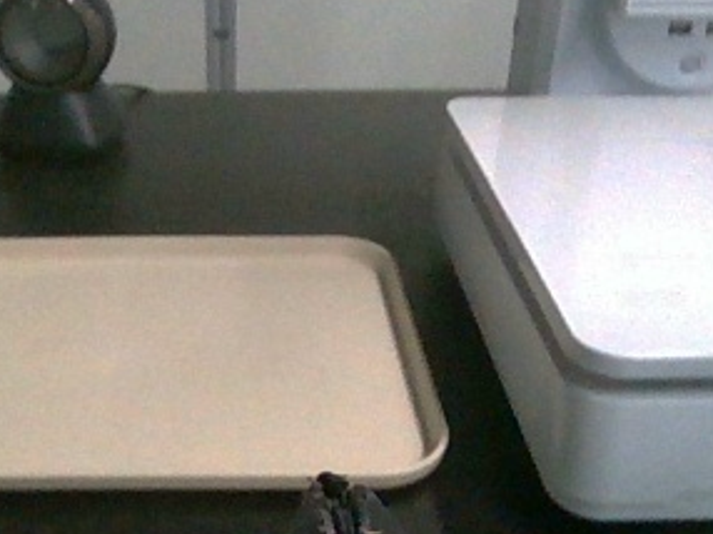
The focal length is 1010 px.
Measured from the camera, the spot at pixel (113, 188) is 27 inches away.
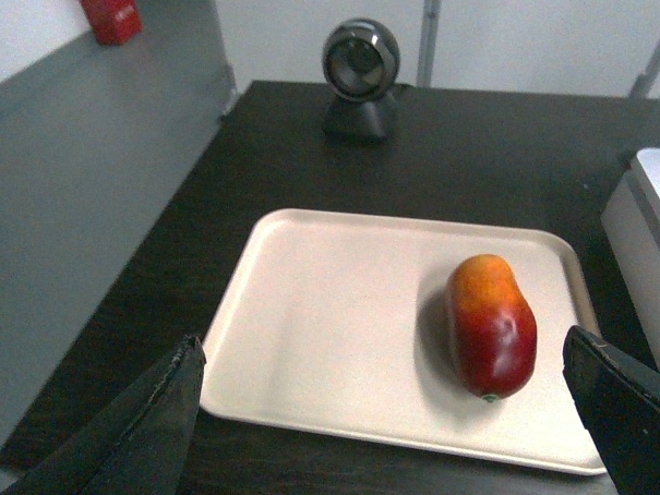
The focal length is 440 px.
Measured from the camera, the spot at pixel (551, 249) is 16 inches away.
